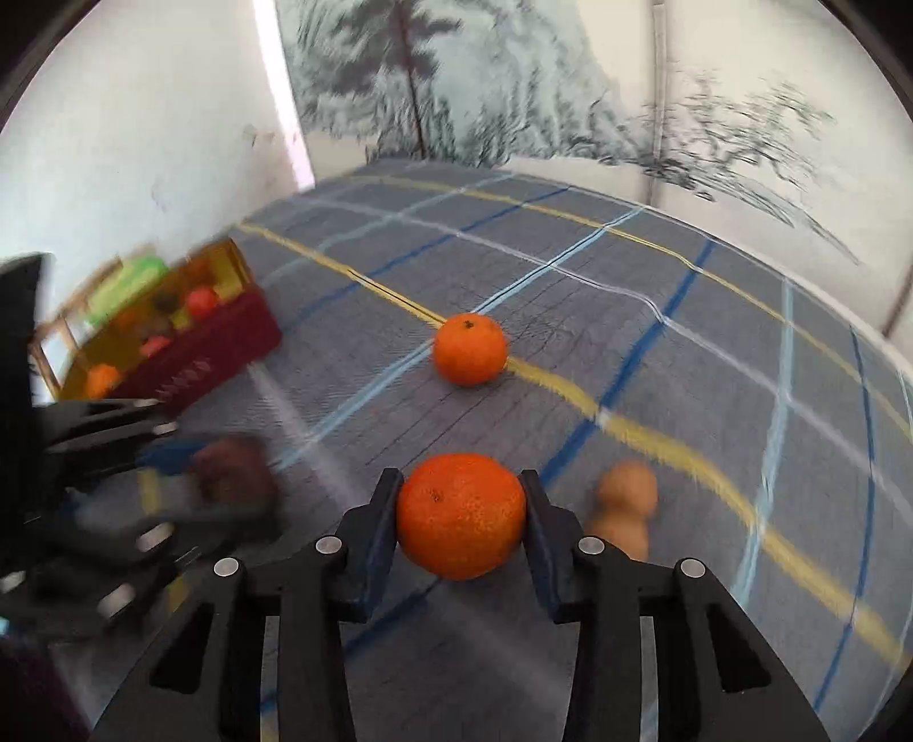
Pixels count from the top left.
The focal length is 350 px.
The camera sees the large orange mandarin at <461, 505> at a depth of 9.2 centimetres.
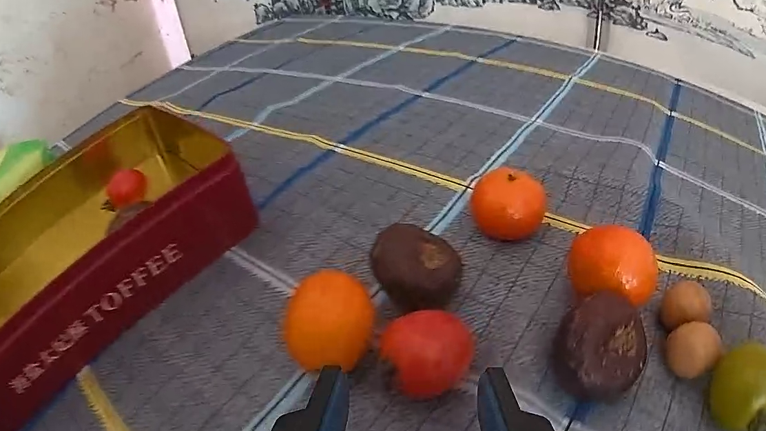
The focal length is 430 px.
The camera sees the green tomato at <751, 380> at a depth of 11.5 centimetres.
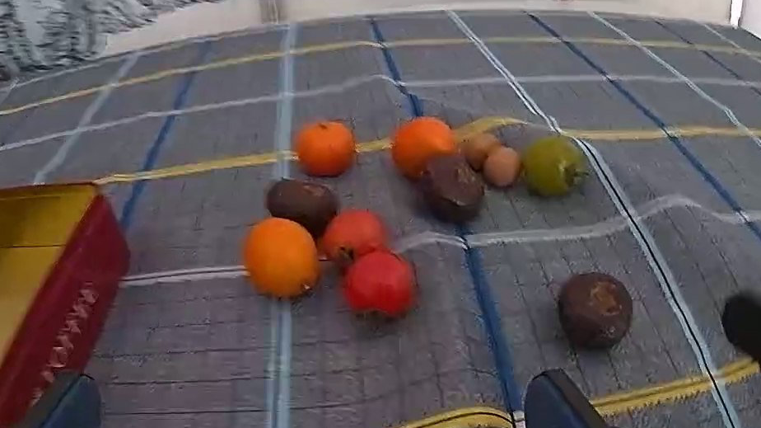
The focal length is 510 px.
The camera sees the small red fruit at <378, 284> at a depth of 22.3 centimetres.
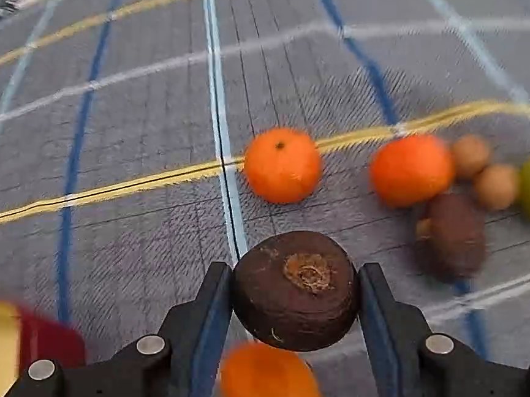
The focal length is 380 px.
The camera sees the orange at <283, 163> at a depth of 18.0 centimetres.
